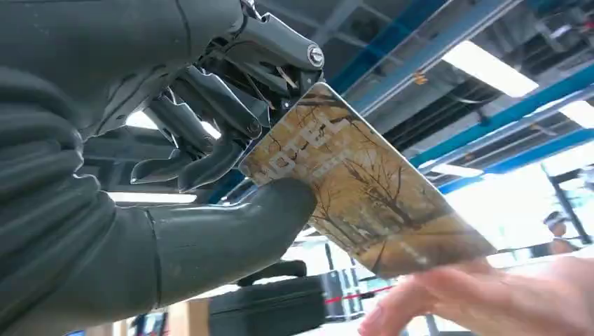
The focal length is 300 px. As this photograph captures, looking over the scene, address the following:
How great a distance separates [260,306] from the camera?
60.6cm

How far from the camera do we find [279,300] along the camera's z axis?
2.065 feet

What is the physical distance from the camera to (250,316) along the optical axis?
595mm
